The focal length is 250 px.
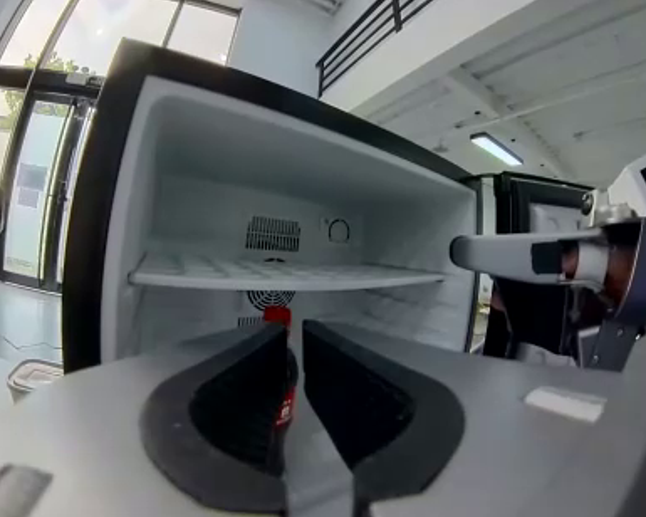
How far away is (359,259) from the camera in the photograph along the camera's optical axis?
472 mm

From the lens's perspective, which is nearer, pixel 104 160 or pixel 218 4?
pixel 104 160

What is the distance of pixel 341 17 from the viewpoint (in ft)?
8.486

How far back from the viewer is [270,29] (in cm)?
256.4

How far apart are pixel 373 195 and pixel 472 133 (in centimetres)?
305.7

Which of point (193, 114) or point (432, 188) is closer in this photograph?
point (193, 114)

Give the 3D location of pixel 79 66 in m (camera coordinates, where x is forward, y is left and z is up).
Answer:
(1.683, 3.029, 2.221)

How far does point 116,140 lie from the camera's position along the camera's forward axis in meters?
0.092

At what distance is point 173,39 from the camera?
7.193 ft

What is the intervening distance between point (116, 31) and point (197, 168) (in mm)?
4049

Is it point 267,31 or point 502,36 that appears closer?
point 502,36

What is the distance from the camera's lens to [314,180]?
0.911 feet

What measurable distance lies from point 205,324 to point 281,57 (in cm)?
368.1

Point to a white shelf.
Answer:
(260, 274)

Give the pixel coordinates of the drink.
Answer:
(286, 408)

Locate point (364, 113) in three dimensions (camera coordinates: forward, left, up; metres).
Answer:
(2.169, -0.438, 1.375)

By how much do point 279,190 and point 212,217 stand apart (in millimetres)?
101

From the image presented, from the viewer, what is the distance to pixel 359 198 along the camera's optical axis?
1.230 feet

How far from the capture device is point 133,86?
0.296 feet
